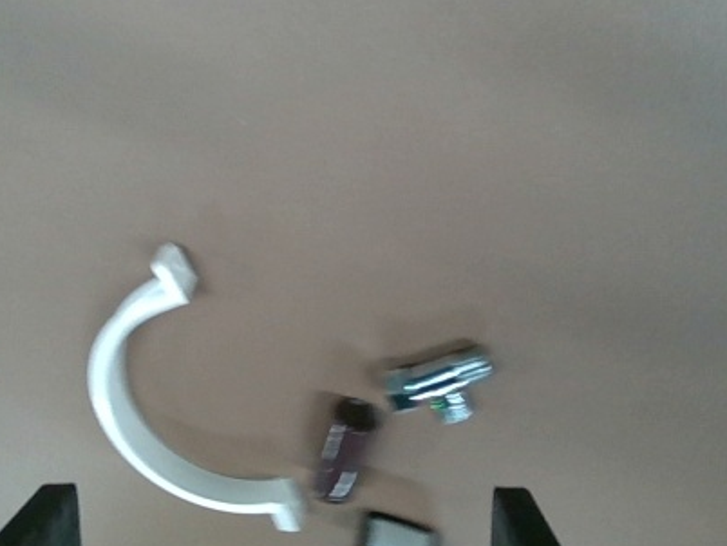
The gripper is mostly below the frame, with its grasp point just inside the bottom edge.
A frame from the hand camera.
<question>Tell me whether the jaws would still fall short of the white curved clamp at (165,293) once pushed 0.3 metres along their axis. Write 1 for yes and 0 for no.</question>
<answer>0</answer>
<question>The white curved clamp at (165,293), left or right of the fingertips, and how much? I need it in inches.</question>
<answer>I need to move sideways to line up with the white curved clamp at (165,293), and the move is 3.2 inches left.</answer>
